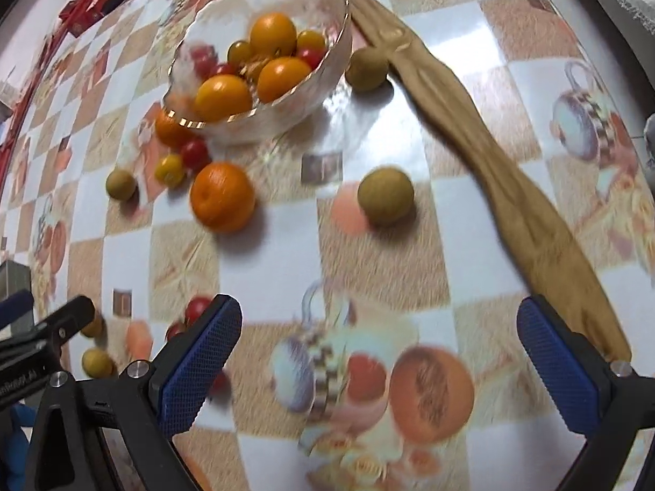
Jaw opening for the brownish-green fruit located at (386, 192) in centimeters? 2.6 centimetres.
